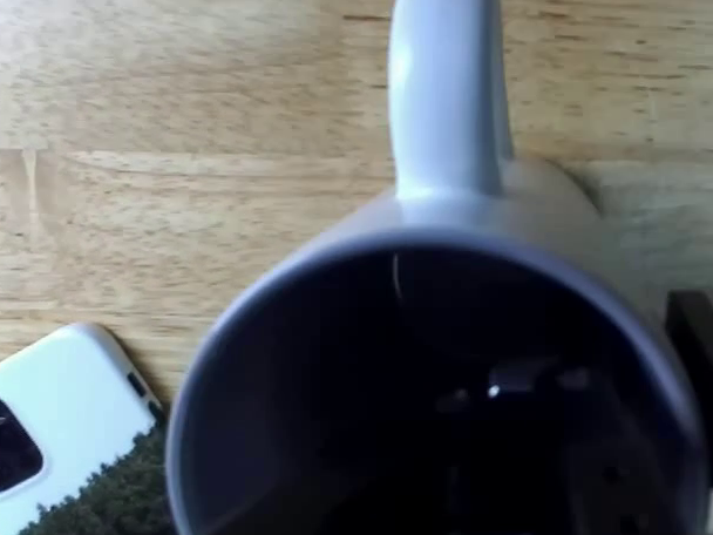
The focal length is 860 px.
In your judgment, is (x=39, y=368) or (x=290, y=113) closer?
(x=290, y=113)

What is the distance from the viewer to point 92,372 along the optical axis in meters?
0.282

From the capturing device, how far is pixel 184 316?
279mm

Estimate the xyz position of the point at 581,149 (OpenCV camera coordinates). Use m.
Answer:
(0.063, -0.033, 0.236)

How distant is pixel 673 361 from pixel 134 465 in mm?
207

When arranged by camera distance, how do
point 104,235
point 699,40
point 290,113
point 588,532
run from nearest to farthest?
point 588,532
point 699,40
point 290,113
point 104,235

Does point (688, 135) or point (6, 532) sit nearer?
point (688, 135)

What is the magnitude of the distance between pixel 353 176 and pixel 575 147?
65 millimetres

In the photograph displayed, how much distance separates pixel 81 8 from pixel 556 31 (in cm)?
13.5

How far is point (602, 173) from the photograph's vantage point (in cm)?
23.6

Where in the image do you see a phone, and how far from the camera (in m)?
[55,428], 0.291 m

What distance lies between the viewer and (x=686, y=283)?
0.240 m

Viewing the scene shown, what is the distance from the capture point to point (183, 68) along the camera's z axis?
25.5cm

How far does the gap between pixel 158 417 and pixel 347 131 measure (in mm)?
111

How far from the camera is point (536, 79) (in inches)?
9.16

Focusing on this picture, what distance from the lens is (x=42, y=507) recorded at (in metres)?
0.300

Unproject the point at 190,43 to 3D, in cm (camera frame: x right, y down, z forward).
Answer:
(-4.6, -6.4, 25.3)

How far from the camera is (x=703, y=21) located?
219 millimetres
